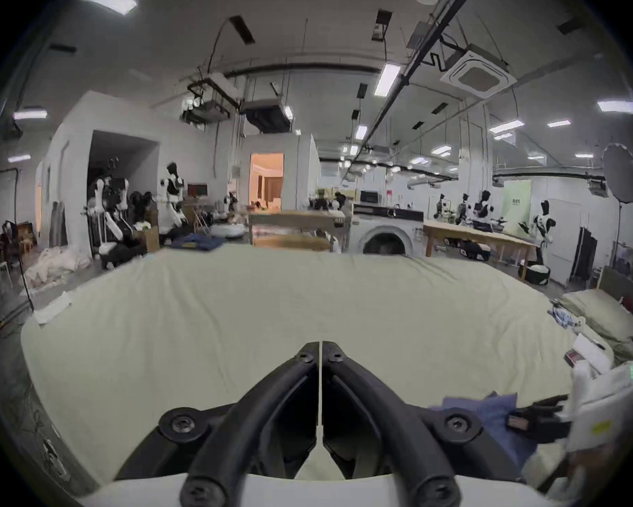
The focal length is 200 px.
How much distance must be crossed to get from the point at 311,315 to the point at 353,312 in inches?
4.17

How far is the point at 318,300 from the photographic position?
516 mm

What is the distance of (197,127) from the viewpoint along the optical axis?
4.585 metres

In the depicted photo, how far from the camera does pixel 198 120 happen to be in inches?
169.39

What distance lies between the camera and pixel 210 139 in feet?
16.243

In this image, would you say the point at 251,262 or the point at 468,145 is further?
the point at 468,145

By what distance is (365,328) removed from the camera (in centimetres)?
40.2

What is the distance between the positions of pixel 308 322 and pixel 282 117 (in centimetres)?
580.0

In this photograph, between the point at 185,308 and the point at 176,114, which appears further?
the point at 176,114

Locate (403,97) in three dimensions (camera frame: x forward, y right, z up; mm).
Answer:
(5262, 3198, 5762)

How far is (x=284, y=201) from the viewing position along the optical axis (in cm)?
621.6

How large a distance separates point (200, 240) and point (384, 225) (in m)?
1.223

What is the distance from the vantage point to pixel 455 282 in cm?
67.4

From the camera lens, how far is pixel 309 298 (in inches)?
20.55

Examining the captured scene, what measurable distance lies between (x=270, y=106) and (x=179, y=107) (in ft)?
9.241

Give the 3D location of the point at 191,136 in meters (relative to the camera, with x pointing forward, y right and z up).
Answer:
(4.221, -3.551, 3.331)

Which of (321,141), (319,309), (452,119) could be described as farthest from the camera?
(321,141)

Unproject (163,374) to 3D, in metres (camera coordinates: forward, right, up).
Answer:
(0.205, -0.238, -0.188)

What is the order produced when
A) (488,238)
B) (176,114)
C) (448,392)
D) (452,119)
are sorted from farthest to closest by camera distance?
(452,119) > (176,114) > (488,238) > (448,392)

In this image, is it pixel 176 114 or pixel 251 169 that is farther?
pixel 251 169

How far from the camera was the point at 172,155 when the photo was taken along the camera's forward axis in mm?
3706

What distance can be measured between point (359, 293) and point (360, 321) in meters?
0.152

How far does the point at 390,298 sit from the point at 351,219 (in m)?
0.937
